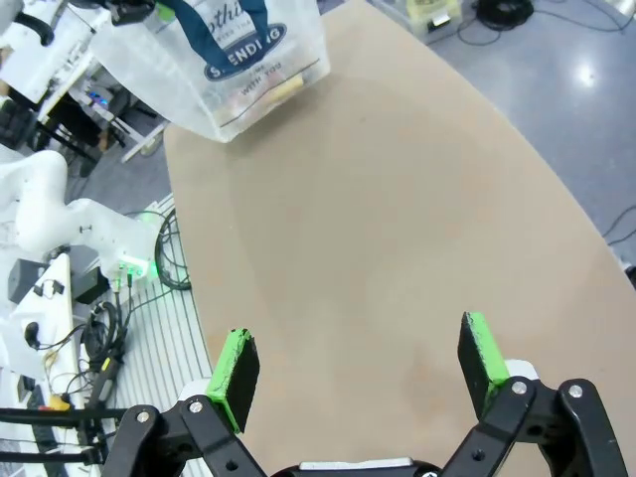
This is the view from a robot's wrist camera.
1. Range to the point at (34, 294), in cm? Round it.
72cm
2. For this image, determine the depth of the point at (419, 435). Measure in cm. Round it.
37cm
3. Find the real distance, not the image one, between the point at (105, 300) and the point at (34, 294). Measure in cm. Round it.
30cm
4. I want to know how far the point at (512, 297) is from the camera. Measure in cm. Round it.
40cm
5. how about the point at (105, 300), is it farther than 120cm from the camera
nope
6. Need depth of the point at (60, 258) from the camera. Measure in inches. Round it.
29in
